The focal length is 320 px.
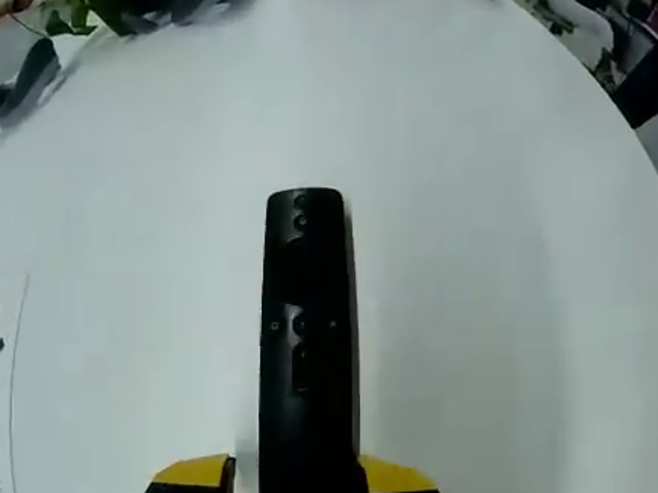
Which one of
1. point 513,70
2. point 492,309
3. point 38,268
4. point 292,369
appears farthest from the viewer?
point 513,70

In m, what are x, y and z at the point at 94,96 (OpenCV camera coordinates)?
(-0.247, -0.181, 0.255)

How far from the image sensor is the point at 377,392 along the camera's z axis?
0.413ft

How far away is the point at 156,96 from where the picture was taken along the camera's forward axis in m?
0.231

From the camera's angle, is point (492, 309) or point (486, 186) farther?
point (486, 186)

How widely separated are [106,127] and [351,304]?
0.845ft

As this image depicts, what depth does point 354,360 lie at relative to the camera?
13.2 centimetres

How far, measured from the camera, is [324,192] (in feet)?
0.504

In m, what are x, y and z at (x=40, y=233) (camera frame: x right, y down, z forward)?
(-0.224, -0.022, 0.175)

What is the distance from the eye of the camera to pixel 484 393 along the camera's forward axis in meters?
0.123

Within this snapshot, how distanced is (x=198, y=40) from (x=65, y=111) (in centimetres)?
17.4

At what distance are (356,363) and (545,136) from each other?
221mm

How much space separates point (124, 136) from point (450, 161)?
0.783 ft

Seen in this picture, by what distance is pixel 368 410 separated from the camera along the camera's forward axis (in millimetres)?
122

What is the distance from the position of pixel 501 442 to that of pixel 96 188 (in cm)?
29.5

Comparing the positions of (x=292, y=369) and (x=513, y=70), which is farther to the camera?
(x=513, y=70)

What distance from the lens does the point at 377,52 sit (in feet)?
0.791

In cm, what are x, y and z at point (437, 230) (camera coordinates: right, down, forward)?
(5.6, -0.9, 16.0)

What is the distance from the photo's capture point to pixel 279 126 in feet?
0.647

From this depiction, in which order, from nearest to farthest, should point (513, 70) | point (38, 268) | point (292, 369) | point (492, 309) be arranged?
point (292, 369), point (492, 309), point (38, 268), point (513, 70)

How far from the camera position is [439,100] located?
0.686 ft

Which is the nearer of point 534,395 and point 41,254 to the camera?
point 534,395

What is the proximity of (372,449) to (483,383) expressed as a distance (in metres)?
0.059
